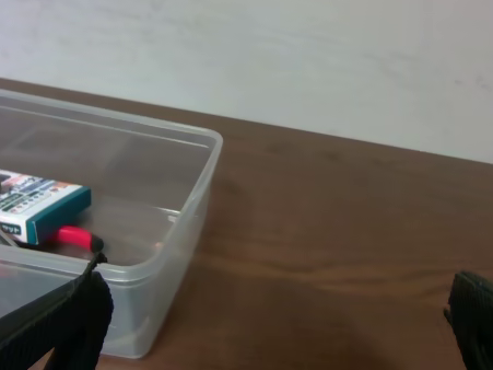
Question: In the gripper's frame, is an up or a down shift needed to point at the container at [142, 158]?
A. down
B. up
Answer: A.

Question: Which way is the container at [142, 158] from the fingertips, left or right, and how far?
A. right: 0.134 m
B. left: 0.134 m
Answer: B.

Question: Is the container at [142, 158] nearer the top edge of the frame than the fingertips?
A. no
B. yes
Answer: B.

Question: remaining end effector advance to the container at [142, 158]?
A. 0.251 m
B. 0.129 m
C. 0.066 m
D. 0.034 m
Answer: A.

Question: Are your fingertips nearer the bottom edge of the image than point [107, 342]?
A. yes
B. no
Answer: B.

